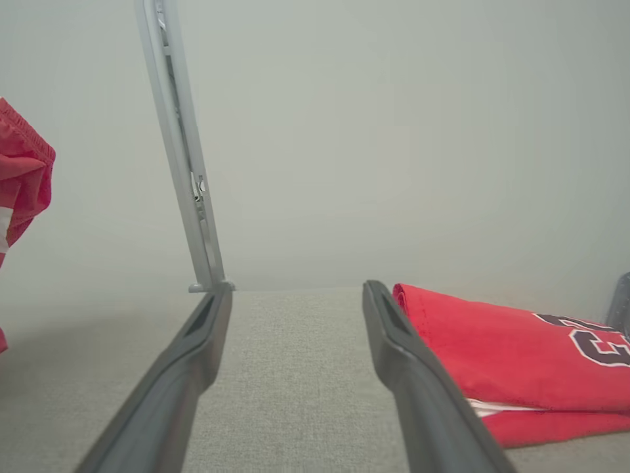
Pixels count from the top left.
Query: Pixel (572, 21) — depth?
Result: Approximately 605 millimeters
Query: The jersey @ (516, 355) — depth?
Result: Approximately 273 millimeters
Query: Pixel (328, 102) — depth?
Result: Approximately 661 millimeters
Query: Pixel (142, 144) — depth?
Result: Approximately 679 millimeters
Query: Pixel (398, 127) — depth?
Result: Approximately 670 millimeters
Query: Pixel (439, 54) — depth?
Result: Approximately 630 millimeters
